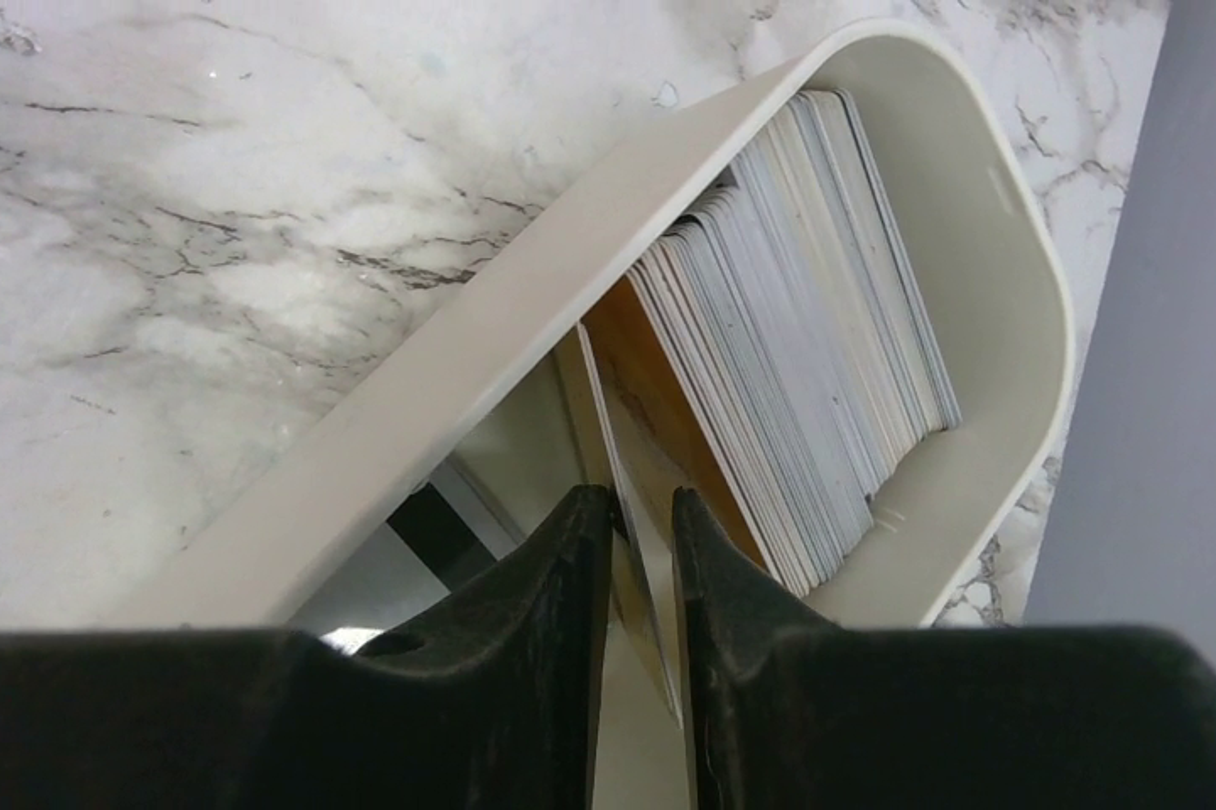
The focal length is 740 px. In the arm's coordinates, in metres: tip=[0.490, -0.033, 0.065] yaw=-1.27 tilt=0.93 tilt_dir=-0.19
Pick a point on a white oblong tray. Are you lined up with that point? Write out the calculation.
White oblong tray: at (450, 397)
Spot straight below the gripper: (561, 474)
Offset right in the picture ~ -0.043 m
Offset up in the picture ~ 0.025 m
Picture right, in the arm's axes = (cos(yaw), sin(yaw)) = (cos(-1.27), sin(-1.27)) = (0.296, -0.955)
Picture up, in the arm's axes = (-sin(yaw), cos(yaw)) = (0.955, 0.296)
Move = offset right * picture right + offset up * picture up = -0.043 * (0.296, -0.955) + 0.025 * (0.955, 0.296) = (0.011, 0.048) m
New position = tip + move = (0.490, -0.033) + (0.011, 0.048) = (0.501, 0.015) m
Length of the move = sqrt(0.011**2 + 0.048**2) = 0.049 m
Lined up (within 0.02 m)? 0.049 >= 0.02, so no
